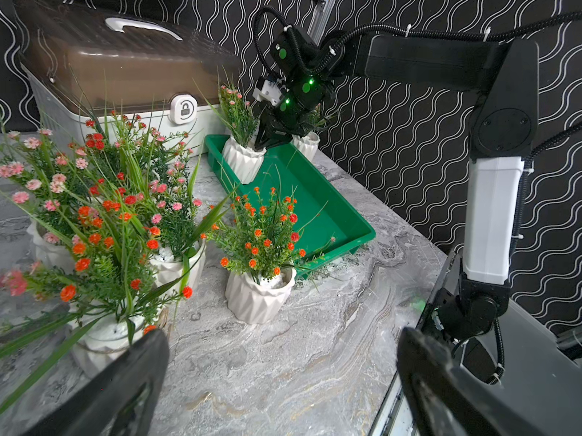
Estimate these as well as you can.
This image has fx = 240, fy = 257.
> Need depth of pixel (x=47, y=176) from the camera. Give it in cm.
23.8 cm.
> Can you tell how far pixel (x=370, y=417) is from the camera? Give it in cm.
34.5 cm.
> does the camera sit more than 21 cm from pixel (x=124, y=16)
Yep.
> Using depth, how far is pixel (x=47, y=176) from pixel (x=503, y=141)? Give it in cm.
52.9 cm.
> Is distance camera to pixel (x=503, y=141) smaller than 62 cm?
Yep.
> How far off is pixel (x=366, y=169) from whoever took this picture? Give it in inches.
33.0 in.
